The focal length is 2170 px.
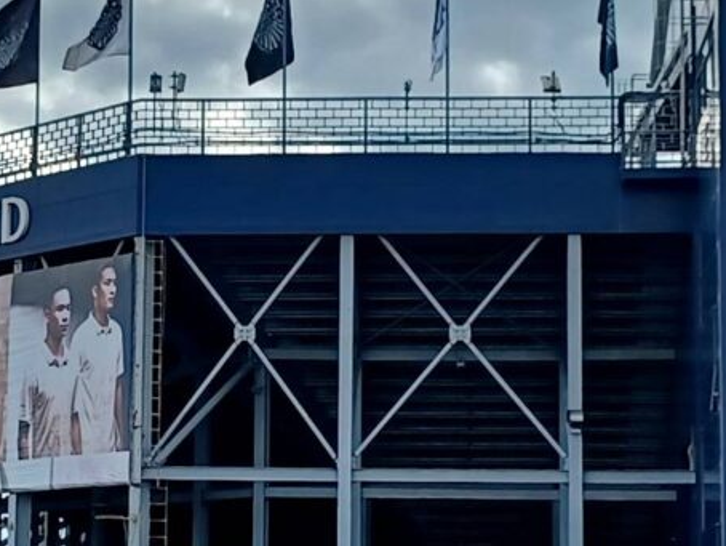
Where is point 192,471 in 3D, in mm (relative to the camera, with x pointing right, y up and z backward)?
(-4554, -5304, -57910)

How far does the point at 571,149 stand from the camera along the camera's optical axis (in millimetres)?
58257

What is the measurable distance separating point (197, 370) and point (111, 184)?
287 inches

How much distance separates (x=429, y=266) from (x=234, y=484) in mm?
9507

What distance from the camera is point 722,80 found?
51340mm

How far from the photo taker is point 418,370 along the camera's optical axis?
201 ft

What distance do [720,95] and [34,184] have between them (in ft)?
67.9

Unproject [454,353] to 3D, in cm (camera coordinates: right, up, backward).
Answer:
(251, -219, -5952)

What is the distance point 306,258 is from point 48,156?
936 centimetres

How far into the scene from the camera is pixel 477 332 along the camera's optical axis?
60648mm

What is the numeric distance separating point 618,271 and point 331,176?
8209 millimetres

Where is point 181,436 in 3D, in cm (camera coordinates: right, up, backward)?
(-493, -443, -5884)

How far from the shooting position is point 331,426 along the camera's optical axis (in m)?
63.0

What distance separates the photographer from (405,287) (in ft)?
197

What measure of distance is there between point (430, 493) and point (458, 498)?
2255 millimetres

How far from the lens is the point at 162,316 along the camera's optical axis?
193 ft

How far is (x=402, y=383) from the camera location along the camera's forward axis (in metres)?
61.5

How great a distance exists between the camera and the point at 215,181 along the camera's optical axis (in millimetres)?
58205
